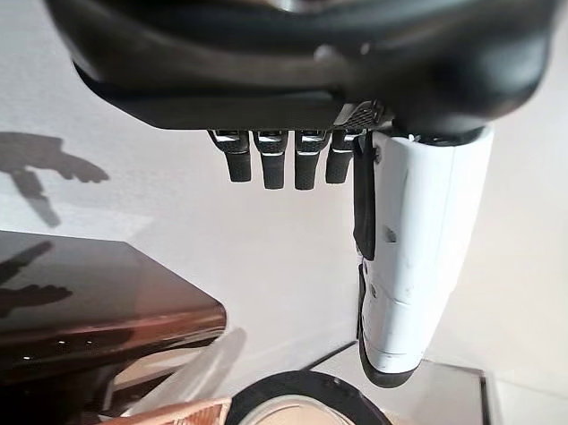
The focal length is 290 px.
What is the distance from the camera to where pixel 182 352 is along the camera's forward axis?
40.9 cm

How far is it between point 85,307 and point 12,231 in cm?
29.9

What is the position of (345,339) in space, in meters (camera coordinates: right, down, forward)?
(0.334, 0.687, 1.551)

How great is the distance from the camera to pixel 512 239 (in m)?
1.077

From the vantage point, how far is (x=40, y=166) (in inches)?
20.17

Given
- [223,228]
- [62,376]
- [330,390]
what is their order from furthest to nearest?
[223,228] > [330,390] > [62,376]

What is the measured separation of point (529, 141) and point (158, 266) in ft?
4.156

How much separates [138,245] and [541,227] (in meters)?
1.331

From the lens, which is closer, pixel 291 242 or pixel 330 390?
pixel 330 390

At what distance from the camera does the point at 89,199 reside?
0.577 meters

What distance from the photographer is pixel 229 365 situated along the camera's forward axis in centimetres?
91.3

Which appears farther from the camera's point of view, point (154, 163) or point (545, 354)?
point (545, 354)

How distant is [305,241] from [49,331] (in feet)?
3.138

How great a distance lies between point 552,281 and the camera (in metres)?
1.027

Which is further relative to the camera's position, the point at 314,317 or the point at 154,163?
the point at 314,317

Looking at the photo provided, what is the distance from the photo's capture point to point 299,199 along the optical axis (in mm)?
1124

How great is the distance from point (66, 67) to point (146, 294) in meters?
0.443

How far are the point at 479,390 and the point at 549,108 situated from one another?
1.087 metres

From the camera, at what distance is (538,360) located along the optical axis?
1075 mm

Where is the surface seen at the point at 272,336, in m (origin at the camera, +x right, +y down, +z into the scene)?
(-0.039, 0.458, 1.067)

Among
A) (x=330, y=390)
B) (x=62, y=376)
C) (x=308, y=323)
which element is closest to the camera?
(x=62, y=376)

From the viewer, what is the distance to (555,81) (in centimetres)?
94.9

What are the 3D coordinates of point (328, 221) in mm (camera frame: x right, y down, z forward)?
(205, 41, 1308)
